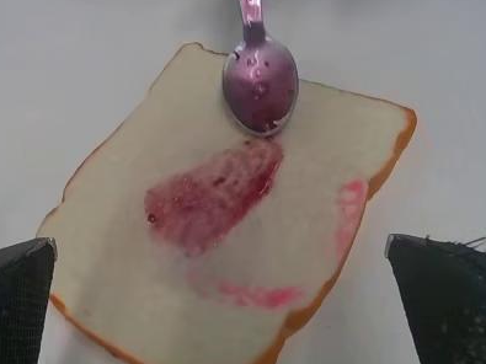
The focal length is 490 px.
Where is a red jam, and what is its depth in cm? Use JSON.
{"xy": [214, 194], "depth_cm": 17.3}
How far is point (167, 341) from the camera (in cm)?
14.5
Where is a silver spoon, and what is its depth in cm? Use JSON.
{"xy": [257, 86], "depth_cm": 17.9}
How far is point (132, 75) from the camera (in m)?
0.232
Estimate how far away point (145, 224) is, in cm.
16.9
